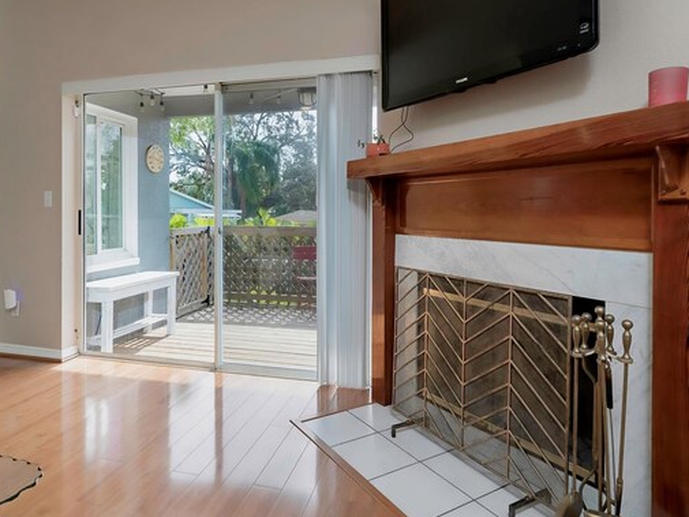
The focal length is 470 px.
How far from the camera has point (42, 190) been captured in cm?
330

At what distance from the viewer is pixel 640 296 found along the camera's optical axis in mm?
1364

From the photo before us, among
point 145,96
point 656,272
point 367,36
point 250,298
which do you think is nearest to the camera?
point 656,272

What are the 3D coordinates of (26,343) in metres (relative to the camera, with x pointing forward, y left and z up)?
(3.39, 2.31, -0.61)

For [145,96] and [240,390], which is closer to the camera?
[240,390]

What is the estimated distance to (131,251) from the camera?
402 cm

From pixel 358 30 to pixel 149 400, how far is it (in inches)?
94.6

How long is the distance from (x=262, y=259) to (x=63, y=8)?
228 centimetres

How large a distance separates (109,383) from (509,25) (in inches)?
113

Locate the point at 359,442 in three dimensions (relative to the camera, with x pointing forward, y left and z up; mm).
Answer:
(2111, -66, -821)

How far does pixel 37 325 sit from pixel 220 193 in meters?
1.70

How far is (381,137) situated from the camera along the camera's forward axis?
2565 millimetres

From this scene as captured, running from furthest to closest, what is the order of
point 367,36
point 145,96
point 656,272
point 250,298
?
point 145,96 → point 250,298 → point 367,36 → point 656,272

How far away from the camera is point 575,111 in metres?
1.64

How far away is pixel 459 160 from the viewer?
68.4 inches

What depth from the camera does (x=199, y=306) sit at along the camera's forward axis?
15.5ft

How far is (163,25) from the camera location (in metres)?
3.03

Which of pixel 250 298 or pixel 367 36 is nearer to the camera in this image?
pixel 367 36

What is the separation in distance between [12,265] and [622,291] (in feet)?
12.5

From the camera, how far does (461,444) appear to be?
6.52 ft

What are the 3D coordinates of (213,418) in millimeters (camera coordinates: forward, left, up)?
(2381, 664, -806)

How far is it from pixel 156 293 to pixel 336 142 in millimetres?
2306
